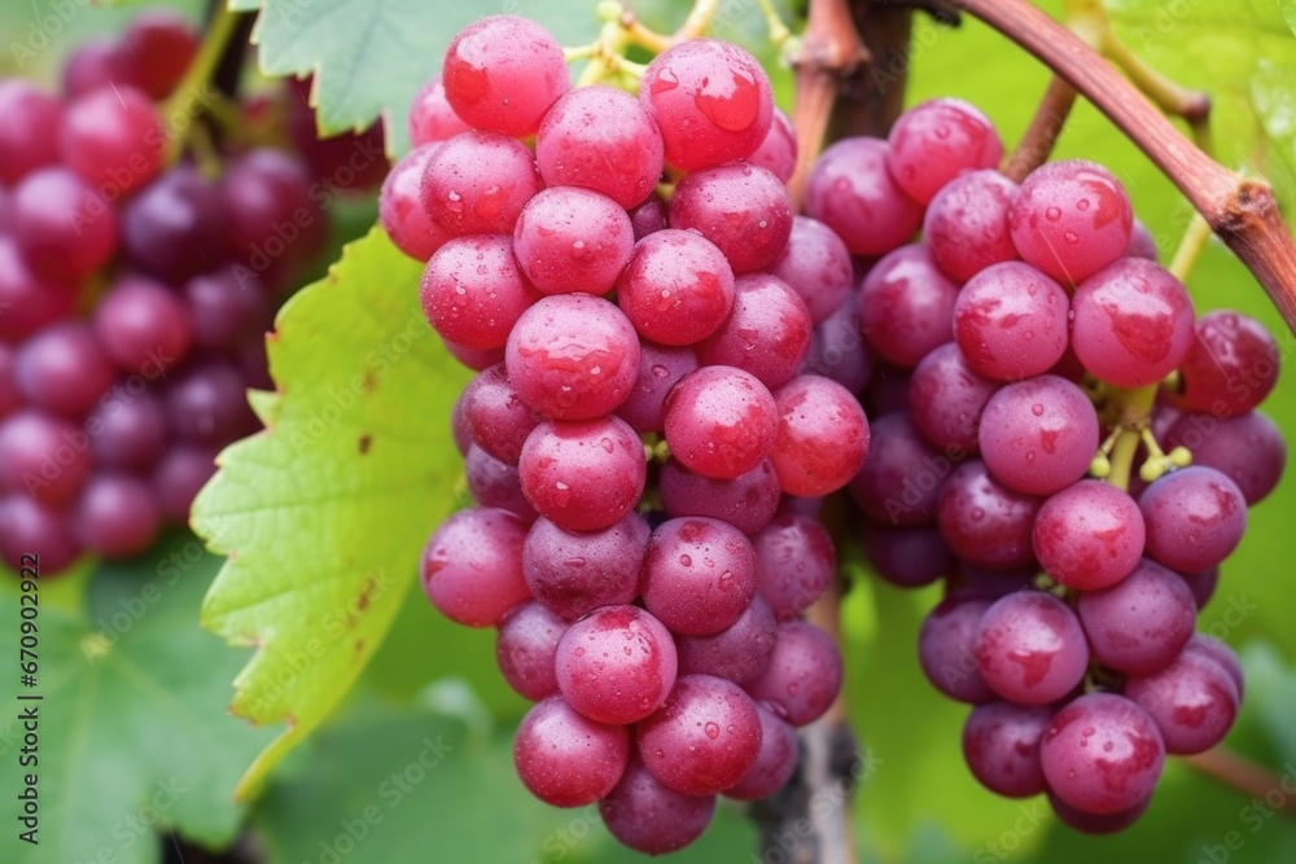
Q1. Planning a pinch grasp on the grape @ (573,358): how wide is it?
A1. Looks like 1.9cm.

Q2. Need to know how long the purple grape @ (585,565) is before moving on.
A2. 1.8cm end to end.

Q3. I'd like to know the width of the grape bunch @ (1051,457).
A3. 6.9cm or so.

Q4. Guess the length of the grape bunch @ (1051,457).
A4. Looks like 12.0cm.

Q5. In this image, which is closer: the grape @ (573,358) or the green grape leaf @ (329,490)?
A5. The grape, I think.

